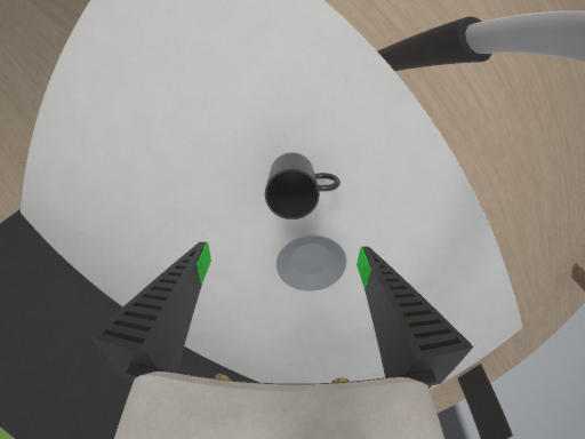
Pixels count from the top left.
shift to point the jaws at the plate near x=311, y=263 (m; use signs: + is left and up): [-0.047, -0.248]
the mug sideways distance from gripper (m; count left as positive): -0.013
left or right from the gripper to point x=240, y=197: left
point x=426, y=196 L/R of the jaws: right
